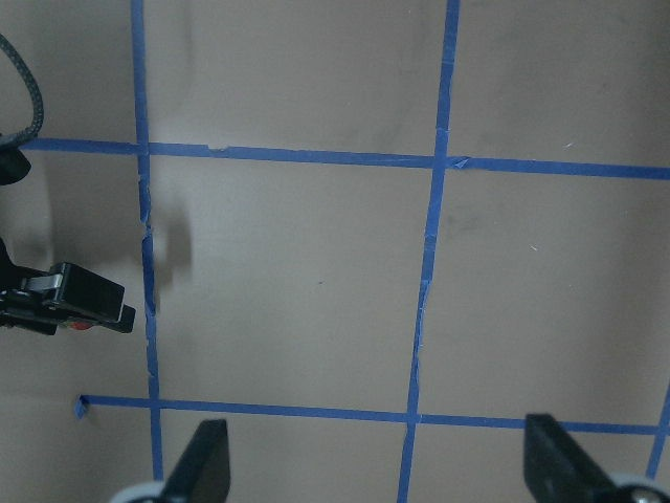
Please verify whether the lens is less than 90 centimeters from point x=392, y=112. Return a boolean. true
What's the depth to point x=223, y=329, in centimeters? I'd estimate 43.6 centimeters.
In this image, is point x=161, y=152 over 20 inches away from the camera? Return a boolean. false
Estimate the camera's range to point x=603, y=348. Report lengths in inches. It's 17.0 inches away.
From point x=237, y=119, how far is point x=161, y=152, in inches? Estimated: 2.7 inches.
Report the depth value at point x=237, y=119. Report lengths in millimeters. Maybe 389 millimeters.
